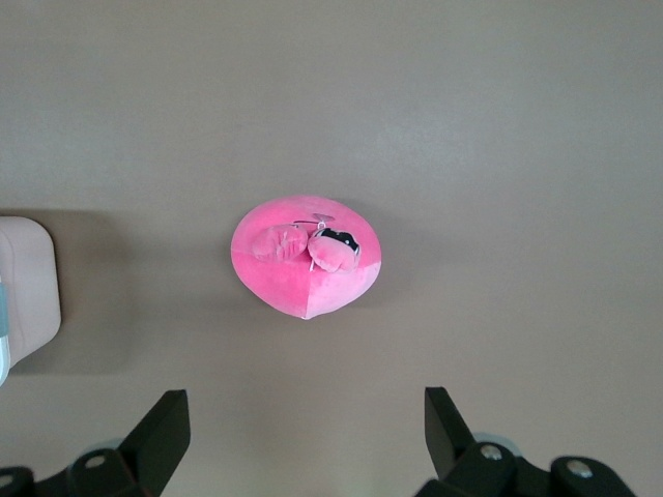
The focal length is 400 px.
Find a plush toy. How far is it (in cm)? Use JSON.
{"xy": [305, 253], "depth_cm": 42.5}
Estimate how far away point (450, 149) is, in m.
0.56
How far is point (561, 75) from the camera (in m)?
0.54
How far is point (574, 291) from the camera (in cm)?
58.4
